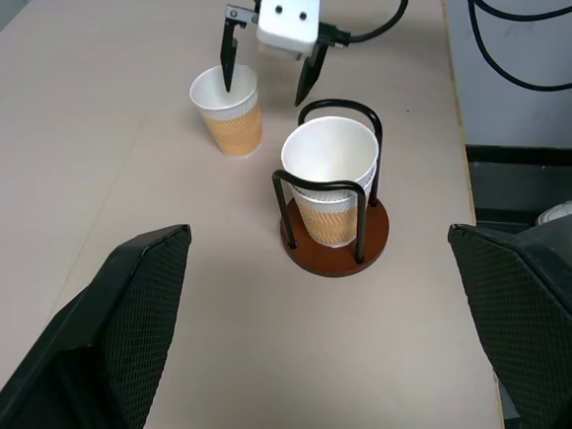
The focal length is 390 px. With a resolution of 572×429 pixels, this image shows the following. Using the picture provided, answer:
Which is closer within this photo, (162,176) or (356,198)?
(356,198)

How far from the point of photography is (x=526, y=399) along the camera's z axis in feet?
0.243

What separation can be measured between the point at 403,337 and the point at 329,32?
267 mm

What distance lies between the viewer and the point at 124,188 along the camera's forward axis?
45.0 cm

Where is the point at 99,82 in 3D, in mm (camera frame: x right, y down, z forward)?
(-282, -199, 573)

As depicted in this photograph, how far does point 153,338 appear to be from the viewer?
0.253 ft

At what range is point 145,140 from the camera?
1.603 ft

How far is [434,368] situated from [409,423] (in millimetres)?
46

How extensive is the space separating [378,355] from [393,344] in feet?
0.050

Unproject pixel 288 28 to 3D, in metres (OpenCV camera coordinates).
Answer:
(0.002, -0.147, 0.303)

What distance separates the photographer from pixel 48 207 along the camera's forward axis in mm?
452

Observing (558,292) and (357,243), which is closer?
(558,292)

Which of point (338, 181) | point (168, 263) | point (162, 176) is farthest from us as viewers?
point (162, 176)

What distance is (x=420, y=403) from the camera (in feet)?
0.968

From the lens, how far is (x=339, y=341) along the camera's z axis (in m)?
0.326

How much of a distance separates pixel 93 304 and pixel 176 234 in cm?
3.2

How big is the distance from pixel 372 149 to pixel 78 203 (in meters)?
0.346

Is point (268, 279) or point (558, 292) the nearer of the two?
point (558, 292)

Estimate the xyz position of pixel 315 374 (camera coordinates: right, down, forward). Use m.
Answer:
(0.023, 0.129, 0.315)

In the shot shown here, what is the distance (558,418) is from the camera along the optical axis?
6.6 cm

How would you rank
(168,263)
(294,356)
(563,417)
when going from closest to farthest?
(563,417) → (168,263) → (294,356)

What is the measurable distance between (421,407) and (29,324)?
364 millimetres

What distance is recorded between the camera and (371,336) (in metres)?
0.325
